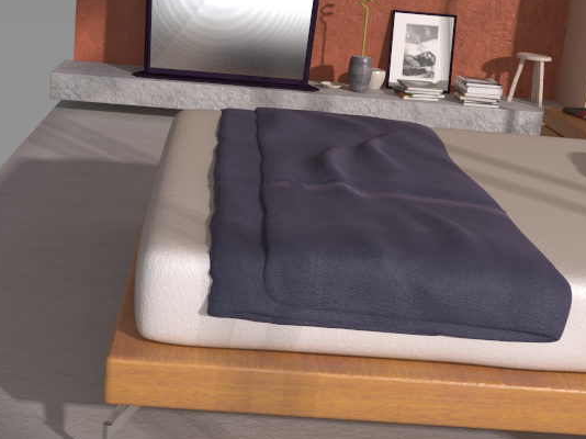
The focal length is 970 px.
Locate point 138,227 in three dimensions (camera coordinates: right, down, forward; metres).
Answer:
(-0.68, 0.04, 4.27)

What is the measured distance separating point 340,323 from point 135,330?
1.75ft

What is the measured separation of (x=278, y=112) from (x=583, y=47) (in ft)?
11.5

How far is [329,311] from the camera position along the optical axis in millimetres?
2398

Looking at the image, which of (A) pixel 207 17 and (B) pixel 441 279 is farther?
(A) pixel 207 17

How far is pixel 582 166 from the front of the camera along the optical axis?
145 inches

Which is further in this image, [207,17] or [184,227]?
[207,17]

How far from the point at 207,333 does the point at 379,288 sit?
17.2 inches

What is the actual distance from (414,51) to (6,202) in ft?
11.4

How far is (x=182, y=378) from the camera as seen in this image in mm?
2387

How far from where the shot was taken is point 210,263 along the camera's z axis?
238 centimetres

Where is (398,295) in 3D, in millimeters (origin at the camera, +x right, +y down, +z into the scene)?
(255, 183, 2385)

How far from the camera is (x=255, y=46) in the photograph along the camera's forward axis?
638cm

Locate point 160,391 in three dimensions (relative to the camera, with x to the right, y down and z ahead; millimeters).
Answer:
(-322, 416, 2394)

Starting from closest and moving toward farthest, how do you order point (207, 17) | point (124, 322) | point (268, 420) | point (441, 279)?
point (441, 279)
point (124, 322)
point (268, 420)
point (207, 17)

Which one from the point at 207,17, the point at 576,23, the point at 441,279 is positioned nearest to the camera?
the point at 441,279

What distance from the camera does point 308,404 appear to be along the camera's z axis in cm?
243

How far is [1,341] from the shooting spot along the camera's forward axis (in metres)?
3.07

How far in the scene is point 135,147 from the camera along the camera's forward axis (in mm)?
5648

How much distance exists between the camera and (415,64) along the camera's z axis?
6889mm

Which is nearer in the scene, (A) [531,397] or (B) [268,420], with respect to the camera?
(A) [531,397]

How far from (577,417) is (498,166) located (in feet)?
4.15

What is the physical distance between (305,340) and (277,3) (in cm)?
424
